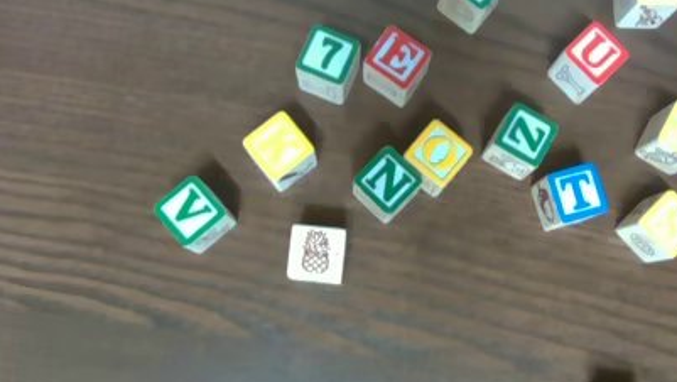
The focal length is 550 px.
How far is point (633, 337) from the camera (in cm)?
34.2
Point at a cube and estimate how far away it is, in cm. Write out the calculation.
Location: (591, 58)
Opposite edges: (569, 44), (605, 80)
Apparent size = sqrt((605 - 569)^2 + (80 - 44)^2) = 51 px
Actual size ≈ 3.0 cm
Distance = focal length * actual size / apparent size = 550 * 3.0 / 51 = 32.4 cm
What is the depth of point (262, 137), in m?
0.309
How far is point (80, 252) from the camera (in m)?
0.327
